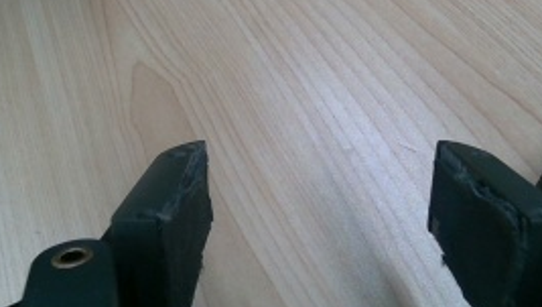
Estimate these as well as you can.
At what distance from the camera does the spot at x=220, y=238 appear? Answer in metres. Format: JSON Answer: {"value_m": 0.164}
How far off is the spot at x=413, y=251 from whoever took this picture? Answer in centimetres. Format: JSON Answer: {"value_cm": 14.8}
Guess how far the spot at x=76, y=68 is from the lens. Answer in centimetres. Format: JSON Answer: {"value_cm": 21.9}
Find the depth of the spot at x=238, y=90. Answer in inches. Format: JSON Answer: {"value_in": 7.6}
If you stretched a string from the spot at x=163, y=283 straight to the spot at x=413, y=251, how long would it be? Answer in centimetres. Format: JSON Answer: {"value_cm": 10.4}
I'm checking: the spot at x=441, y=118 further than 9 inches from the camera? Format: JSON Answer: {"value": false}
